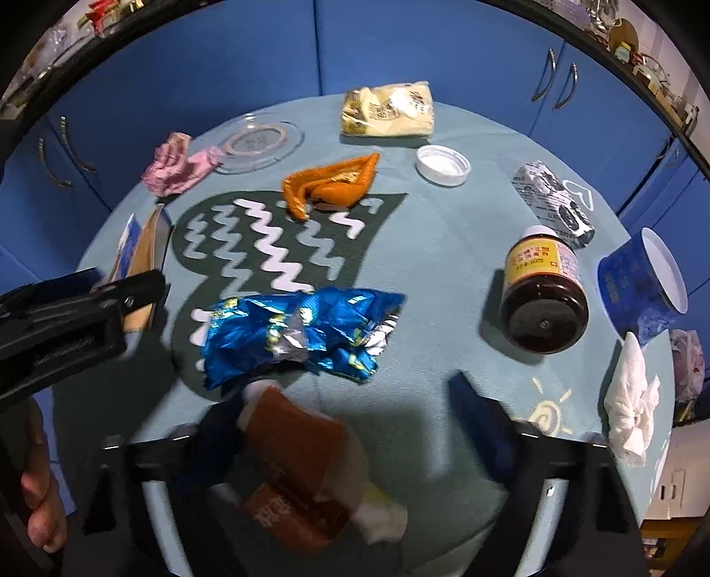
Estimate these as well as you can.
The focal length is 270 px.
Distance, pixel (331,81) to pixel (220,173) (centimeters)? Straight line: 19.0 centimeters.
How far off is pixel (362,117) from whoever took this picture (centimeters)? Looks like 18.0 centimeters.
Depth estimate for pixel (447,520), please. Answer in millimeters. Maybe 86 millimeters.
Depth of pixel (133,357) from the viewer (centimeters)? It's 11.8 centimeters away.
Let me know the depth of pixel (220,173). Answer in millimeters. Somewhere near 183 millimeters.
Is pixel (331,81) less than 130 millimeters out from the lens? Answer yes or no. no
